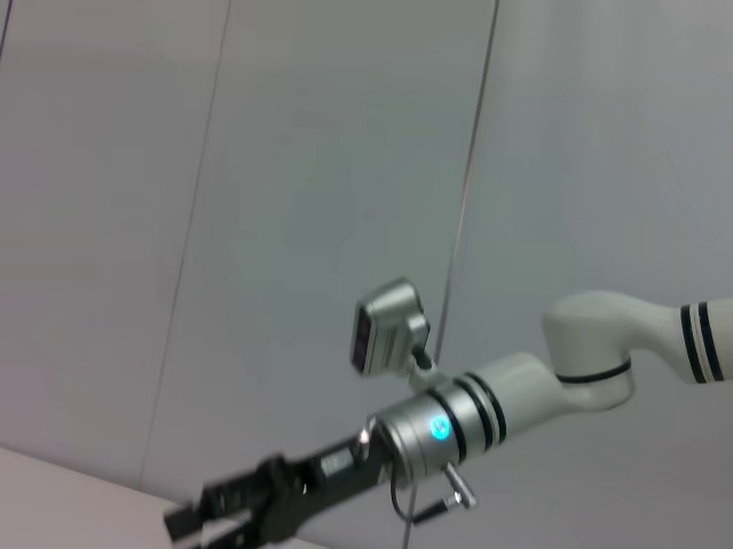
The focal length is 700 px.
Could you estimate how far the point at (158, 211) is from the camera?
Approximately 93.1 cm.
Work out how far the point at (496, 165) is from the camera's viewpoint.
That's 79.2 cm.
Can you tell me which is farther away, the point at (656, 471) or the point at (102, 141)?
The farther one is the point at (102, 141).
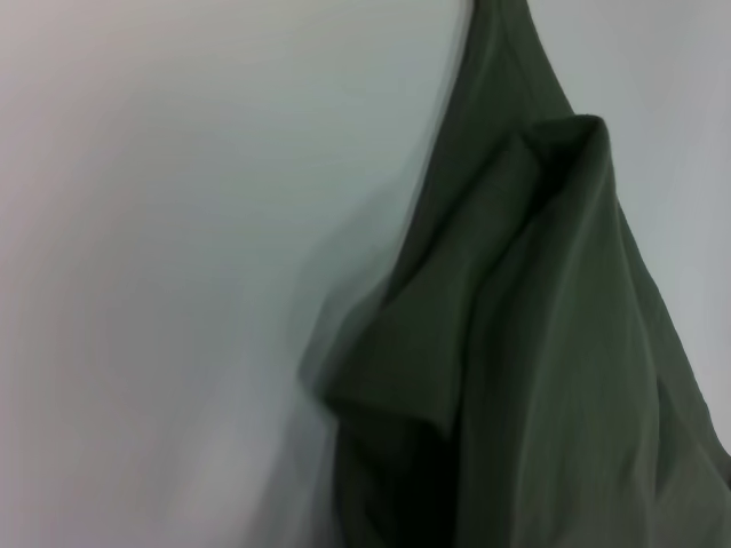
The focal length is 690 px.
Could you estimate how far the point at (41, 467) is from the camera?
Approximately 11.7 cm.
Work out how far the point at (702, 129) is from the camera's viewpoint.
That's 53.1 cm.
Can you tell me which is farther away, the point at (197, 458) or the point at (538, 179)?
The farther one is the point at (538, 179).
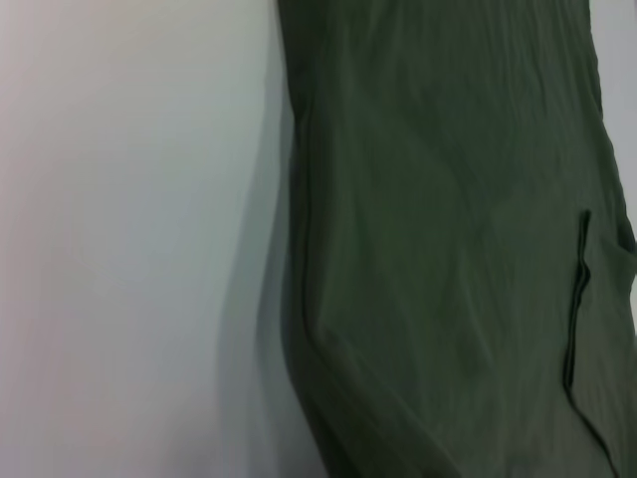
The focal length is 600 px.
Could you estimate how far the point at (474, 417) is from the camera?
Approximately 27.7 cm.
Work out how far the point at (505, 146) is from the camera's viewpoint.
That's 38.3 cm.
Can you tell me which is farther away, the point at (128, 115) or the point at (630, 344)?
The farther one is the point at (630, 344).
